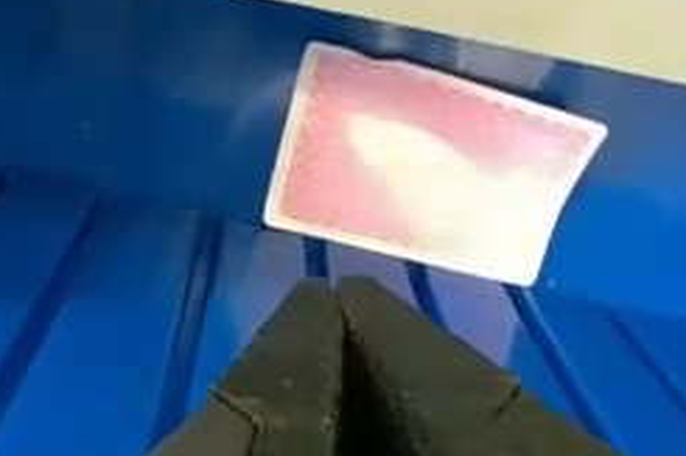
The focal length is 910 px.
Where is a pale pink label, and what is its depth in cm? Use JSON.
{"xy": [429, 166], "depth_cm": 27.2}
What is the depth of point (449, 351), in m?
0.082
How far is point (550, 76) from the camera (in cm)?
27.0
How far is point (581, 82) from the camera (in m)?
0.271
